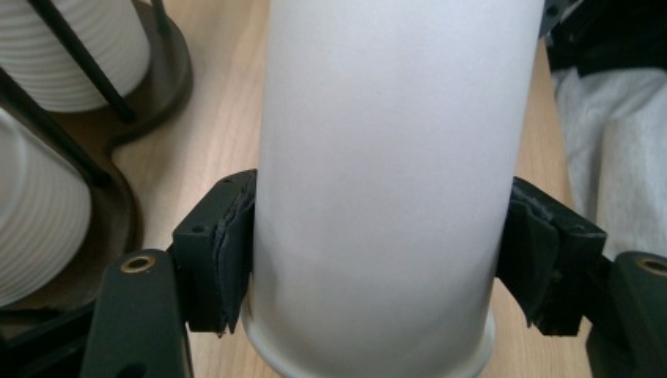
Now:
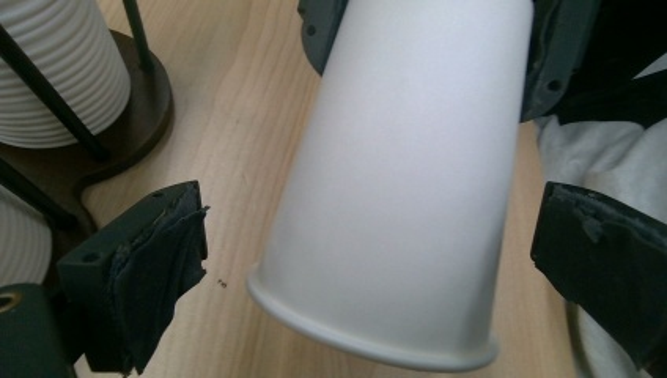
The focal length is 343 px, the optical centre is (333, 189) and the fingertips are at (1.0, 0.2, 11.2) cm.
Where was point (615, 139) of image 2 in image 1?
[638, 87]
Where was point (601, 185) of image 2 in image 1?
[621, 129]
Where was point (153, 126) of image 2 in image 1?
[173, 88]
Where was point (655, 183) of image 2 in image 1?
out of view
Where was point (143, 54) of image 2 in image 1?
[161, 19]
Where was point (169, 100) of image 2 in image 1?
[187, 62]
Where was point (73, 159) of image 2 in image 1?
[103, 121]
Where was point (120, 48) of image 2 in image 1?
[137, 13]
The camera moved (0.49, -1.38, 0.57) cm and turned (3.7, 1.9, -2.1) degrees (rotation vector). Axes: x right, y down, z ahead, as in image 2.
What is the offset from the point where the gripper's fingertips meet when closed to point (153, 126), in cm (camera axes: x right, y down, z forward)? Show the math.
Match in image 1: (173, 88)
Lens distortion: small
With the camera's turn undone = (173, 88) rotated by (-3.7, -1.9, 2.1) degrees = (165, 104)
Parallax in y = 104 - 126 = -22 px
Pixels from centre = 104 - 189 = -85 px
Depth = (focal length * move down - pixels from centre * move ahead) / parallax = (343 * (-1.38) - (-85) * 0.57) / (-22) = (-473.34 - (-48.45)) / (-22) = -424.89 / (-22) = 19.3 cm
Right of the camera = (x - centre x) * depth / focal length = (153 - 333) * 19.3 / 343 = -10.1 cm
Down from the camera = (y - centre y) * depth / focal length = (126 - 189) * 19.3 / 343 = -3.5 cm
From the fingertips = (right, down, depth) - fingertips = (-10.1, -3.5, 19.3) - (1.0, 0.2, 11.2) = (-11.1, -3.7, 8.1) cm
Between the fingers? no
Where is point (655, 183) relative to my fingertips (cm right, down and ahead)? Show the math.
Match in image 1: out of view, so can't triangulate
Depth by eye: about 23.5 cm
Right of the camera: about 22.3 cm
Down from the camera: about -0.4 cm
From the fingertips = (right, down, depth) - fingertips = (22.3, -0.4, 23.5) - (1.0, 0.2, 11.2) = (21.3, -0.6, 12.3) cm
Between the fingers? no
